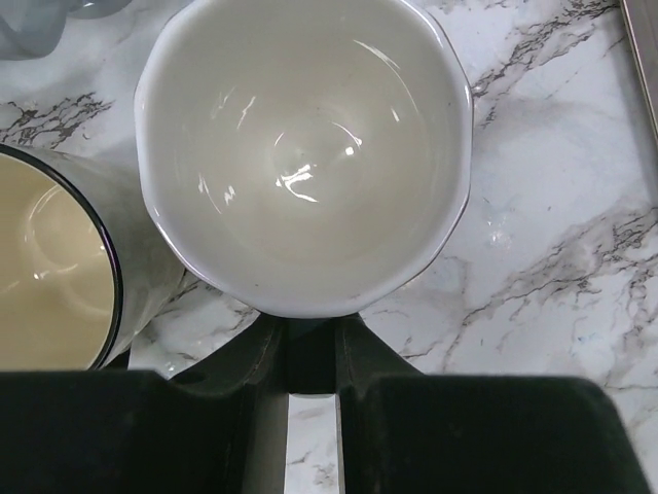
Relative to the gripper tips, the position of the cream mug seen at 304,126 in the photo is higher.
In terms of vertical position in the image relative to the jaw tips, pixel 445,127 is further up.
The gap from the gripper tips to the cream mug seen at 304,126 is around 6.4 centimeters.
